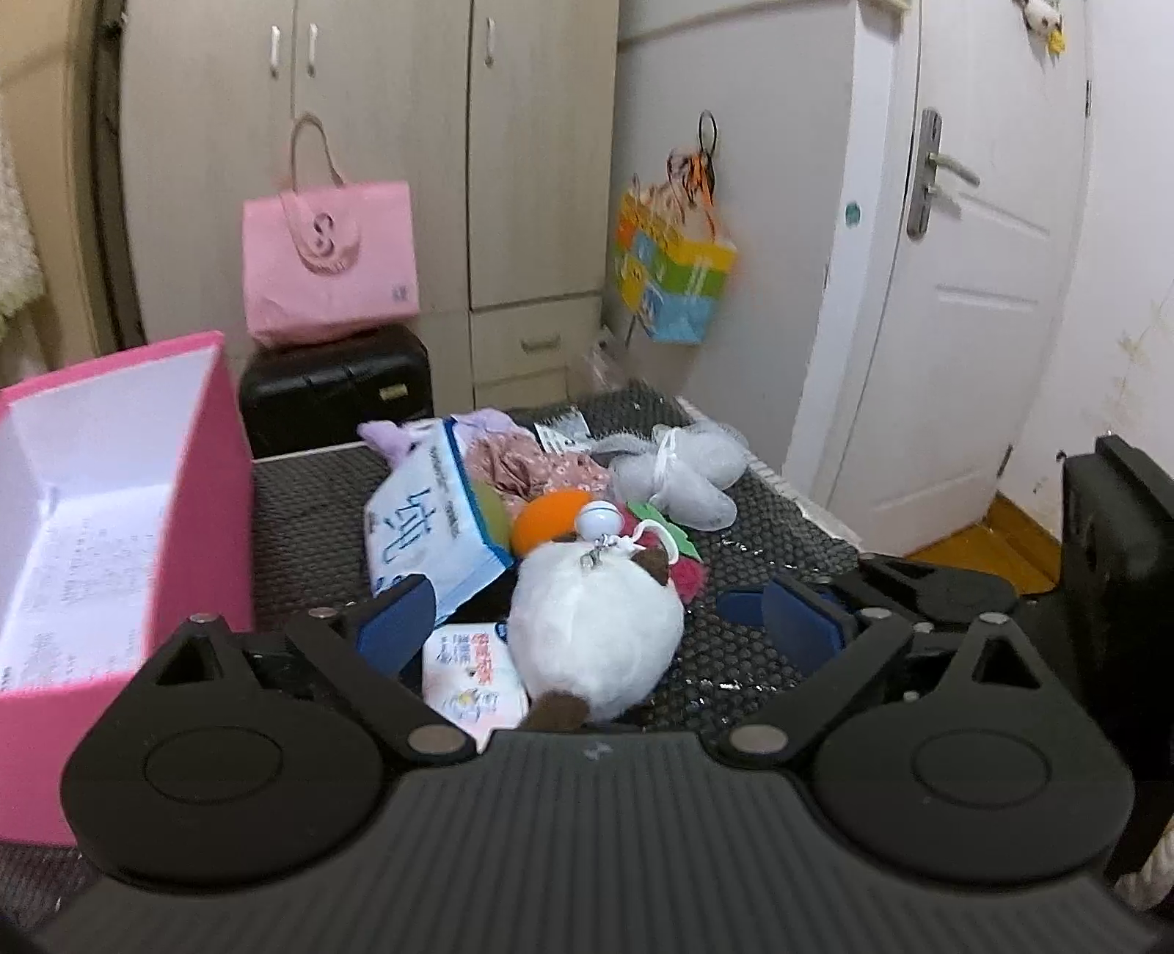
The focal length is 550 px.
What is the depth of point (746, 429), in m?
0.965
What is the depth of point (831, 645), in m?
0.099
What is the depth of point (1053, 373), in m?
1.109
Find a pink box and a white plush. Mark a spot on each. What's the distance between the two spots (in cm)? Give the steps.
Pink box: at (124, 455), depth ≈ 29.4 cm
White plush: at (596, 634), depth ≈ 19.3 cm
Offset in the image plane ≈ 35.3 cm
Depth offset = 29.4 − 19.3 = 10.1 cm
Total distance = √(offset in the image plane² + depth offset²) = √(35.3² + 10.1²) = 36.7 cm
